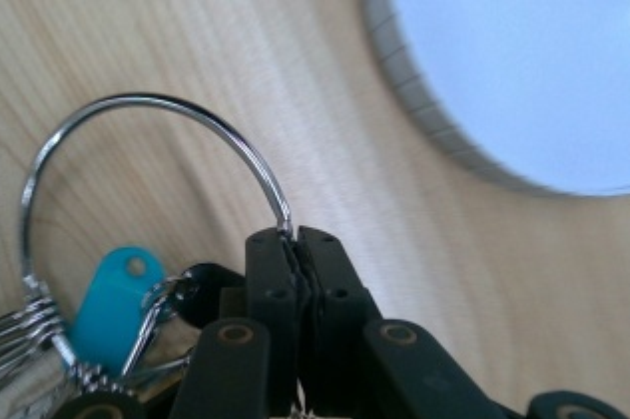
What's the minimum gripper opening that fits around the teal tag at 110,304 in centimetres? -> 1.9
Work out how long the teal tag at 110,304 is. Measure in centimetres. -> 3.9
depth from camera for the teal tag at 110,304
Measure in centimetres. -> 13.5
